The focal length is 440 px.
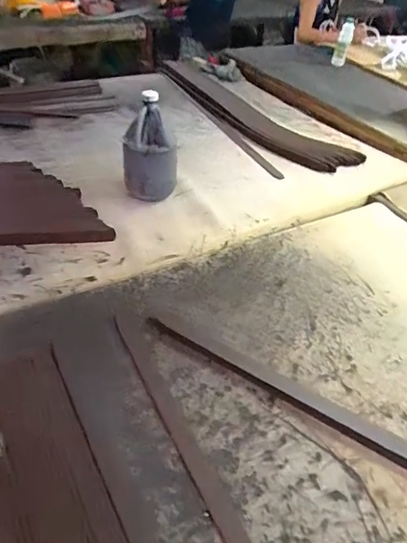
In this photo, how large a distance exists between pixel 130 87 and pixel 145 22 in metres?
1.073

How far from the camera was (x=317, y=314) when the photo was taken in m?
0.956

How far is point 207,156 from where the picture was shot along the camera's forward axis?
1478 millimetres

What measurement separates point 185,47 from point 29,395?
7.223 ft

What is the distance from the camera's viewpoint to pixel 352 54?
7.401 feet

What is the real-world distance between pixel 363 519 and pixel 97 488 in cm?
39.1

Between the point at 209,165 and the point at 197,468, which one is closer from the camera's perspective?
the point at 197,468

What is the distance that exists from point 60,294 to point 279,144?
92.7cm

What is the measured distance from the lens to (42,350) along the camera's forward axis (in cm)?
80.2

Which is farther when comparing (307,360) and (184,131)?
(184,131)

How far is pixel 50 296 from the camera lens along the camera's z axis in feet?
3.001

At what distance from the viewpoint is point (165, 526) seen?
2.045 ft

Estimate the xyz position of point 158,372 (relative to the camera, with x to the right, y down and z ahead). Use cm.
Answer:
(-7.9, 17.9, 79.1)

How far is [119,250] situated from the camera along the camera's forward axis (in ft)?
3.428

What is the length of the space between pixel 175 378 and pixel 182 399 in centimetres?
3.8

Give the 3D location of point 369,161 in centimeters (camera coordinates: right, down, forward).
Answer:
(55.1, -36.4, 145.4)

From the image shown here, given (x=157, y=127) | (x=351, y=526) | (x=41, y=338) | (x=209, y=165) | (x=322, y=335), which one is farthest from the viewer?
(x=209, y=165)

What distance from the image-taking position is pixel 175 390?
2.555 feet

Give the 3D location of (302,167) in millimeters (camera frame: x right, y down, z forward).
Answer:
(325, -339, 1435)

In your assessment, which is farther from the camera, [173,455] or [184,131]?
[184,131]

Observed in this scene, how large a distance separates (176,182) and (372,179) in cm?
63.9

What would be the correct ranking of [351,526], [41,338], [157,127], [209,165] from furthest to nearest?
[209,165]
[157,127]
[41,338]
[351,526]

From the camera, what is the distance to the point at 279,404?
2.548ft
